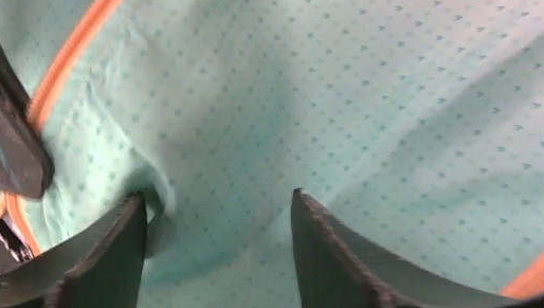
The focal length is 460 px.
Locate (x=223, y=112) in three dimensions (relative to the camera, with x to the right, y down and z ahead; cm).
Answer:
(-2.0, -1.7, 18.5)

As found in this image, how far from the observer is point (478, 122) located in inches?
6.76

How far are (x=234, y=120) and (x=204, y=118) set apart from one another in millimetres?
13

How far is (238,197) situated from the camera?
188mm

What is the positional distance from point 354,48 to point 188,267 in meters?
0.111

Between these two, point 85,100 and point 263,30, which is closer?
point 85,100

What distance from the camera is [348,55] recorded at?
0.186 m

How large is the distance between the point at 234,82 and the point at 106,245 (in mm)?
105

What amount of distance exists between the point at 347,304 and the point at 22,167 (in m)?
0.101

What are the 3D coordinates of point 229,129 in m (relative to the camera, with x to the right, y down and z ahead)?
(-0.018, -0.010, 0.186)

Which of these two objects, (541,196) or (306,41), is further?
(306,41)

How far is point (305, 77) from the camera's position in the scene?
19.0cm

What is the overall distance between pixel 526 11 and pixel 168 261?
0.161 metres

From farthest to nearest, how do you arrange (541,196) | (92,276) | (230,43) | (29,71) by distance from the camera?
(29,71) → (230,43) → (541,196) → (92,276)

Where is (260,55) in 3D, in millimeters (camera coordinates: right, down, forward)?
(-5, -41, 191)

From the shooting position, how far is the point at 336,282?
0.317ft

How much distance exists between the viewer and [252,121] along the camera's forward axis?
0.621ft

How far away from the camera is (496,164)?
169mm

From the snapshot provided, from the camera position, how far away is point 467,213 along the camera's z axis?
173mm

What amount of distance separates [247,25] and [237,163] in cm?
5.8

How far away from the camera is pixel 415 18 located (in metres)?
0.179

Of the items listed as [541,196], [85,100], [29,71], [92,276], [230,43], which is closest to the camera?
[92,276]

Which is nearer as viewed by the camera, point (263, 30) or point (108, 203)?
point (108, 203)
